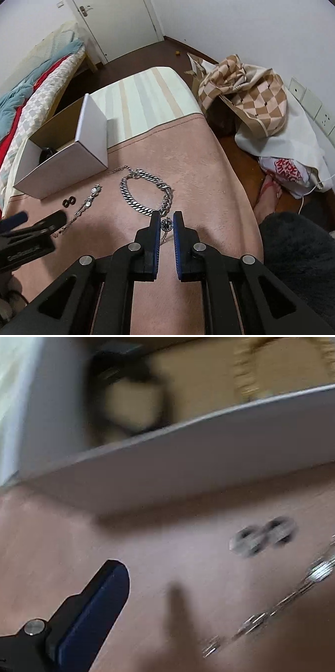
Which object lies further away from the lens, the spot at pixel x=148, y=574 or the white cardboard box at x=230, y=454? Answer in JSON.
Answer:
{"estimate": "spot at pixel x=148, y=574"}
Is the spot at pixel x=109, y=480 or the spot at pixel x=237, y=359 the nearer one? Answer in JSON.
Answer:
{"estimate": "spot at pixel x=109, y=480"}
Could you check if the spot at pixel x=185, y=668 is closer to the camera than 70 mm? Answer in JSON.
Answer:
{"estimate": false}
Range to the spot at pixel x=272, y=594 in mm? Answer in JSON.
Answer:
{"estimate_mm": 137}
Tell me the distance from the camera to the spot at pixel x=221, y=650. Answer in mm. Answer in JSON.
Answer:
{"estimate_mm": 139}
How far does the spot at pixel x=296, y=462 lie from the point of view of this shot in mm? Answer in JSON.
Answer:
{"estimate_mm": 136}
